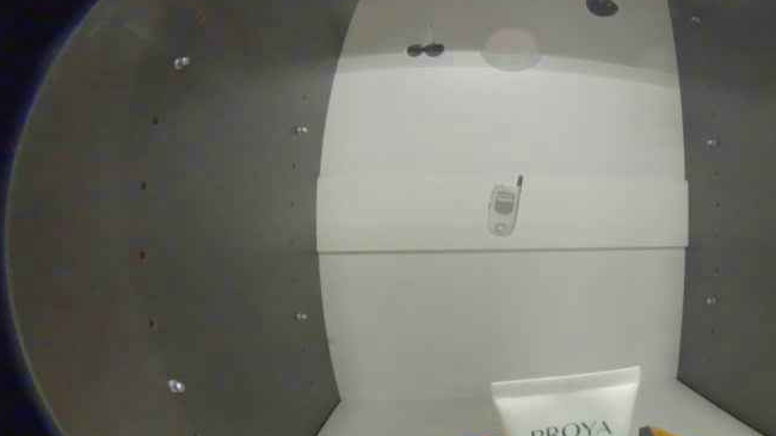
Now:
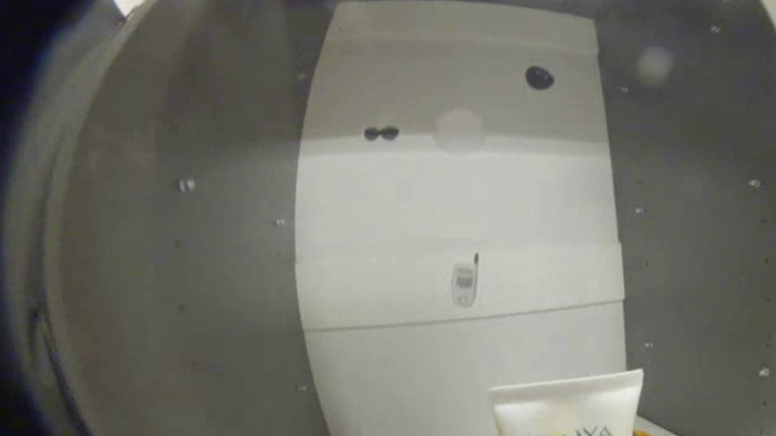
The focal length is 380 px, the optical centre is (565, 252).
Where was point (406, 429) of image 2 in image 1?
[420, 376]
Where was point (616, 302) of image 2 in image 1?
[677, 249]
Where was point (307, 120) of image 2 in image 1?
[348, 38]
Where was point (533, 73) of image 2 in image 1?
[594, 1]
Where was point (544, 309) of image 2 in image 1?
[595, 250]
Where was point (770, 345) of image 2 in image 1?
out of view
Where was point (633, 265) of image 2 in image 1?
[700, 208]
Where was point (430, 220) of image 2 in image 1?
[473, 140]
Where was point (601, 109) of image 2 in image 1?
[670, 42]
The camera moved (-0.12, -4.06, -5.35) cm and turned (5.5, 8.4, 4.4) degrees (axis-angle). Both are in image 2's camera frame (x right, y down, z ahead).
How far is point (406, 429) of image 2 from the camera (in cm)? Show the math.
Same point in image 1: (420, 376)
Lens distortion: too large to triangulate
Depth: about 34.9 cm
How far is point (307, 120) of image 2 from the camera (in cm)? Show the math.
Same point in image 1: (348, 38)
Lens distortion: too large to triangulate
Depth: about 33.6 cm
